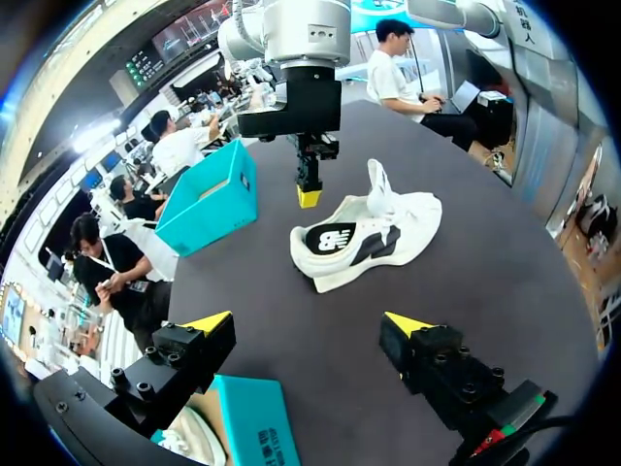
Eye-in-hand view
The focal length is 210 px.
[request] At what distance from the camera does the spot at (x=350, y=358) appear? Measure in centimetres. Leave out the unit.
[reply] 27.1
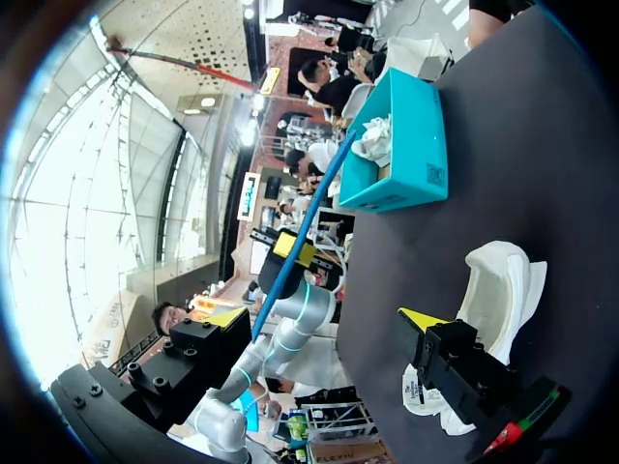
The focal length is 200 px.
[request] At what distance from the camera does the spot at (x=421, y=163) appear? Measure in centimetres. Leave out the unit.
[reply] 33.4
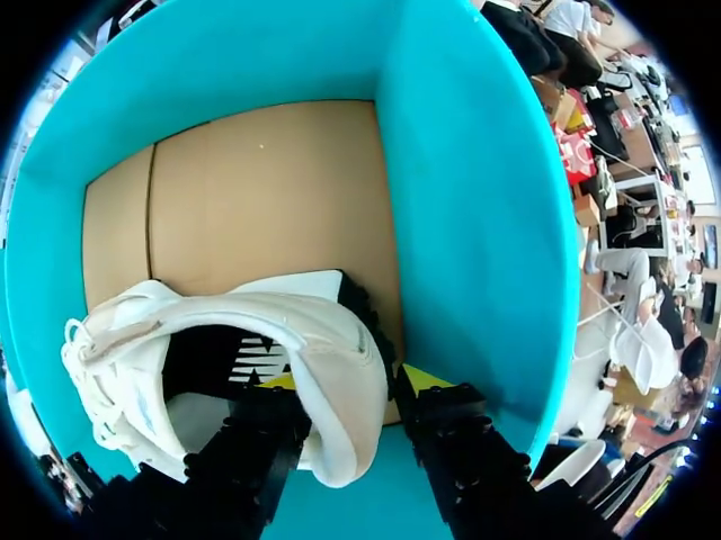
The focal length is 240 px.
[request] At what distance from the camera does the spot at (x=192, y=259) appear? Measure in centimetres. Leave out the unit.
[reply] 15.2
